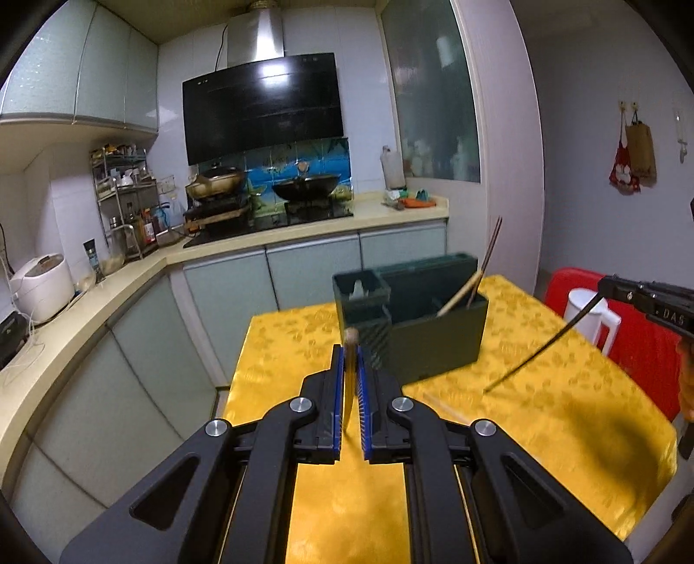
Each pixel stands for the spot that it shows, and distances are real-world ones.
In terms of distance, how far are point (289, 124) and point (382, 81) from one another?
644mm

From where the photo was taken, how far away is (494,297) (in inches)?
21.94

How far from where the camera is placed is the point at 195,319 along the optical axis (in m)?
1.038

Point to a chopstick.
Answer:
(350, 382)

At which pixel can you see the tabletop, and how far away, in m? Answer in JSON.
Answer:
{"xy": [303, 339], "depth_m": 0.508}

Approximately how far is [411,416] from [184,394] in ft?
3.672

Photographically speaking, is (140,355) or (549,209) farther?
(549,209)

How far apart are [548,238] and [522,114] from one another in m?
1.678

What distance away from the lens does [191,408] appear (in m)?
0.900

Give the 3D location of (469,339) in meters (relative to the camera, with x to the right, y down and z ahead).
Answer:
(0.181, 0.075, 0.358)

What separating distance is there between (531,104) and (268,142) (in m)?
1.216

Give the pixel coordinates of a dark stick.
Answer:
[541,347]

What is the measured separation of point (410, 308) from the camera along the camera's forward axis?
363 mm

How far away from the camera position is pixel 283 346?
0.490 meters

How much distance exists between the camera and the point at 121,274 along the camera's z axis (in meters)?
0.785

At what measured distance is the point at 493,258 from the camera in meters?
0.851

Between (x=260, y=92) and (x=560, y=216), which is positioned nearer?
(x=260, y=92)

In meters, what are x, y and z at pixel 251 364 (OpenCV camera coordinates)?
(-0.172, 0.138, 0.450)

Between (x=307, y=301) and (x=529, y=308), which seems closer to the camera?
(x=529, y=308)

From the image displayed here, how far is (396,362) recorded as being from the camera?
343mm
